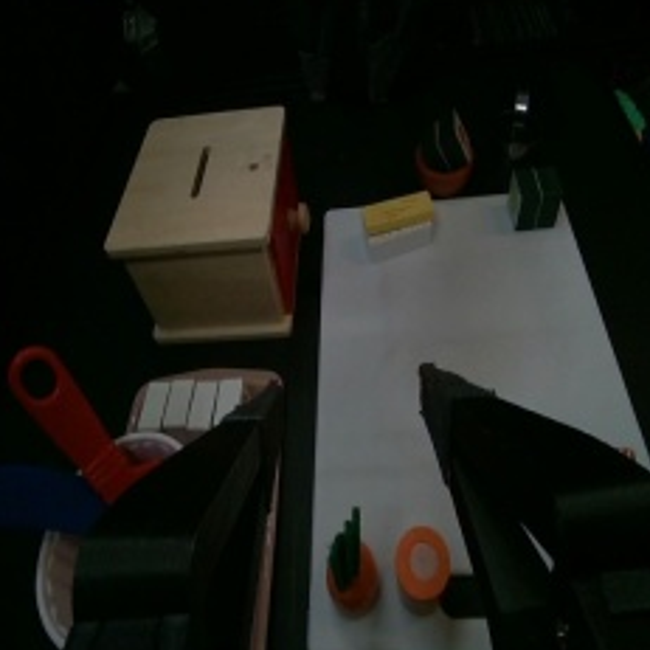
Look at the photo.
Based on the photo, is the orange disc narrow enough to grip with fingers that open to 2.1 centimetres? no
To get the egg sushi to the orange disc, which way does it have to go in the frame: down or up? down
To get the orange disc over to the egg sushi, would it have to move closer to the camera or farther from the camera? farther
